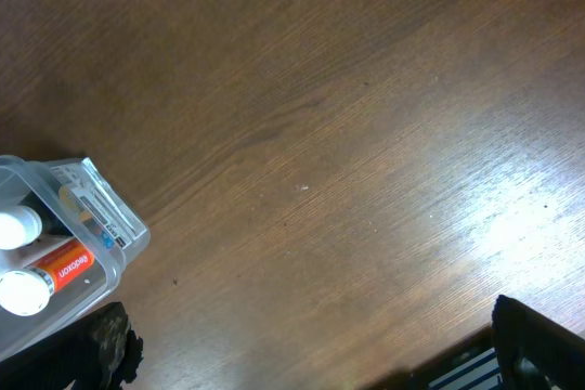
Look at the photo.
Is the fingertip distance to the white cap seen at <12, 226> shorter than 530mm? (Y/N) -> Y
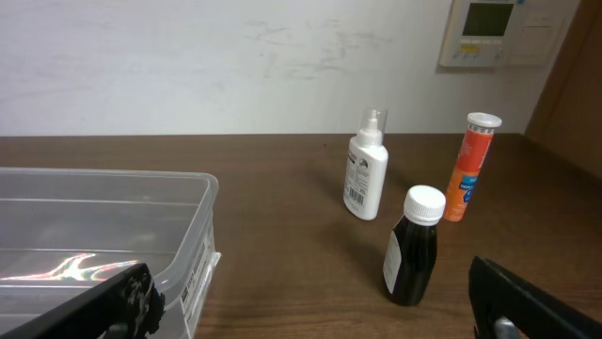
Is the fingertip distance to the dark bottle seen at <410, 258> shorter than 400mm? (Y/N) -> Y
